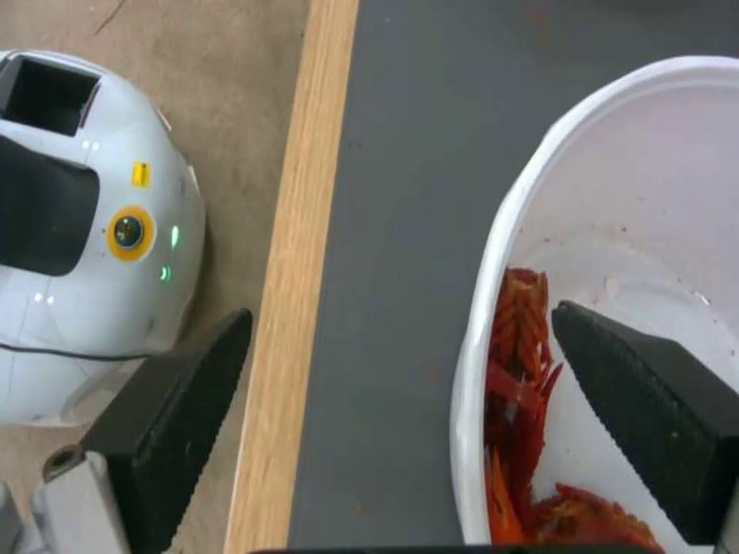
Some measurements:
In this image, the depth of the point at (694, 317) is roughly 21.2 centimetres.
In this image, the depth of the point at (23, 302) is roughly 66.8 centimetres.
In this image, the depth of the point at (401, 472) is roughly 19.6 centimetres.
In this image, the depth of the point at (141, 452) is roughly 7.0 centimetres.
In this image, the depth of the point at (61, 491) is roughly 6.2 centimetres.
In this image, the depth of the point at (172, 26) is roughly 111.5 centimetres.
